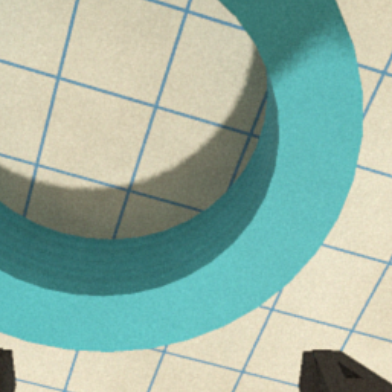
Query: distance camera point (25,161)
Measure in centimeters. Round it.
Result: 17 centimeters
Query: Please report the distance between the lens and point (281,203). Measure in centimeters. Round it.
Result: 15 centimeters
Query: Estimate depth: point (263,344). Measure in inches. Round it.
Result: 8 inches
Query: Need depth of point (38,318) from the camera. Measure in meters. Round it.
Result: 0.16 meters
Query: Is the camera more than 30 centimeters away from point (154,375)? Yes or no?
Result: No
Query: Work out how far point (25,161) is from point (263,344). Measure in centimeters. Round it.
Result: 8 centimeters
